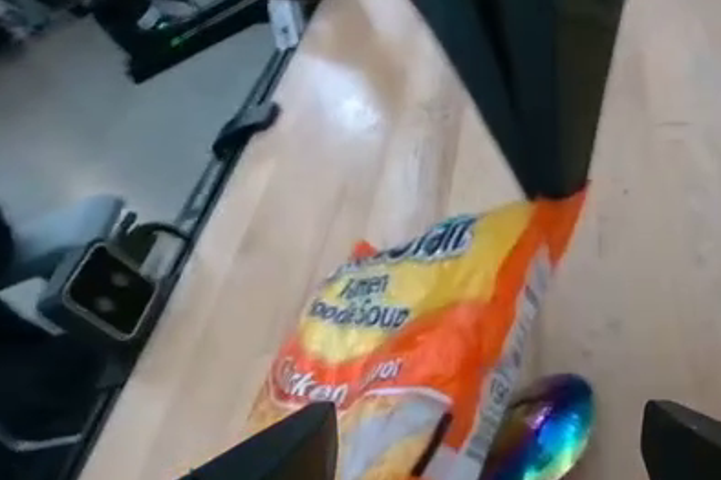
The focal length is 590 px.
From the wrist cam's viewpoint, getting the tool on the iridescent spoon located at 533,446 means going down.
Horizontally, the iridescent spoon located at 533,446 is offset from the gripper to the right.
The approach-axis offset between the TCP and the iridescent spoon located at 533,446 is 1.7 inches.
